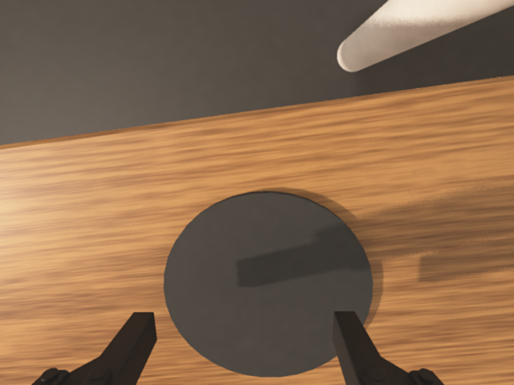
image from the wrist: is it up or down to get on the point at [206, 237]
Up.
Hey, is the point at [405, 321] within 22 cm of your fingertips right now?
Yes.
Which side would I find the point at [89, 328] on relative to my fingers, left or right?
Left.
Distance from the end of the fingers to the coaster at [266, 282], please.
Roughly 2.8 cm.
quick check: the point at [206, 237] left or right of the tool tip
Left.
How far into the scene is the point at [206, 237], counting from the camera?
Roughly 14.9 cm.
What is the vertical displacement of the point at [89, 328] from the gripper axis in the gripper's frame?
Down 2.8 cm.
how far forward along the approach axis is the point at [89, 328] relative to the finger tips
Roughly 3.2 cm.
